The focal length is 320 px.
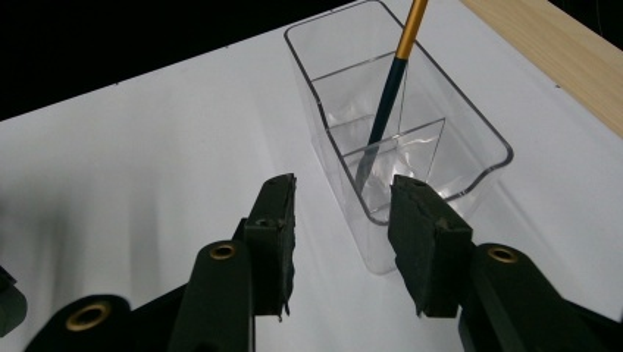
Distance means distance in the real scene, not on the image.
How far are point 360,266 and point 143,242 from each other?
6.44 inches

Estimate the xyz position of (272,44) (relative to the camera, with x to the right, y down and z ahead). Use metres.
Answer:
(-0.041, -0.143, 0.342)

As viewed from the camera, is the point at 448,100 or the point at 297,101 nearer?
the point at 448,100

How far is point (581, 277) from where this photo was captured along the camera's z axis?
7.44 inches

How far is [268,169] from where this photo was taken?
0.260 metres

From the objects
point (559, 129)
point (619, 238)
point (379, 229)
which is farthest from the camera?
point (559, 129)

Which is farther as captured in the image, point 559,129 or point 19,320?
point 559,129

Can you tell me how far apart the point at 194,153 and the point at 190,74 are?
0.106 meters

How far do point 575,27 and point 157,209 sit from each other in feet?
1.466

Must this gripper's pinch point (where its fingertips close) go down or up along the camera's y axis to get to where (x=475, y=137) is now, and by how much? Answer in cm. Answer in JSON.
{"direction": "up", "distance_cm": 2.6}

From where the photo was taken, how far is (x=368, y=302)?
197mm

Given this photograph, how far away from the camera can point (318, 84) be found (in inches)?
6.71

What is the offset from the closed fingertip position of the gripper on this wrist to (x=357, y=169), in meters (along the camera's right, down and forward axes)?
(0.016, -0.012, 0.055)

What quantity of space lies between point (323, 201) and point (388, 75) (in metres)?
0.103

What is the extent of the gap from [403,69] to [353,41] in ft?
0.151

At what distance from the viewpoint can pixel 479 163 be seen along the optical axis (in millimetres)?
146

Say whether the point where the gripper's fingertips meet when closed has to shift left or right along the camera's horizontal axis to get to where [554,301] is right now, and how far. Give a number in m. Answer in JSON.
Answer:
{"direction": "right", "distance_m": 0.033}

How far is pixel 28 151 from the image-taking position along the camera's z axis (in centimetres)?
30.7

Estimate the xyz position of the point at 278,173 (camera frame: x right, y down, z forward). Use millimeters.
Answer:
(-26, -3, 257)

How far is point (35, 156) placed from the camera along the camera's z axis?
30.3 centimetres

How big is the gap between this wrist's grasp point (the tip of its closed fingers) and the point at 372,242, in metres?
0.054

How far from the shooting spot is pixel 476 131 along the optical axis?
0.465 ft

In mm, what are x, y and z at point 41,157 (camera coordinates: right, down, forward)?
(-256, -19, 301)

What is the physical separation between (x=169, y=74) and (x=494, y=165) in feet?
1.069

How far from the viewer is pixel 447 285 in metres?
0.075

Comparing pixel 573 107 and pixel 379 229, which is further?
pixel 573 107

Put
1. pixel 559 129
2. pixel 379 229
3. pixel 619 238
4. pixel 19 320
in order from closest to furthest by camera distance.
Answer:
1. pixel 379 229
2. pixel 19 320
3. pixel 619 238
4. pixel 559 129
